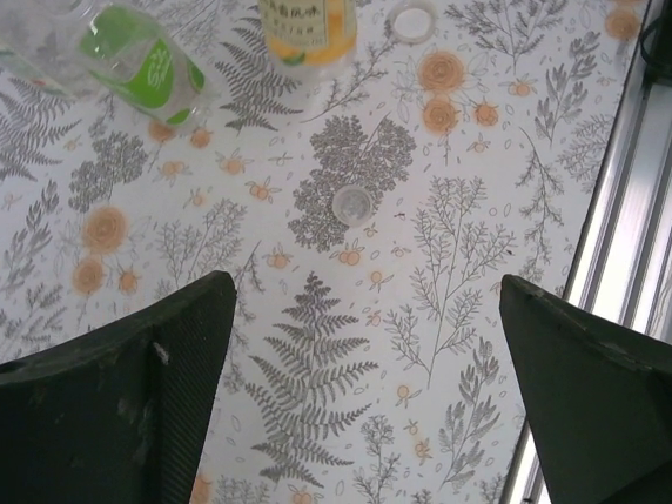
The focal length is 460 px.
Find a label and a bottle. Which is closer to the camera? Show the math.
Label: pixel (293, 20), depth ≈ 26.5 cm
Bottle: pixel (119, 41), depth ≈ 30.8 cm
Comparison: 26.5 < 30.8
Closer to the camera: label
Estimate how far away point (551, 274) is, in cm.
35.4
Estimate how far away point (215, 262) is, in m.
0.385
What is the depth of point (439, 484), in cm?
33.0
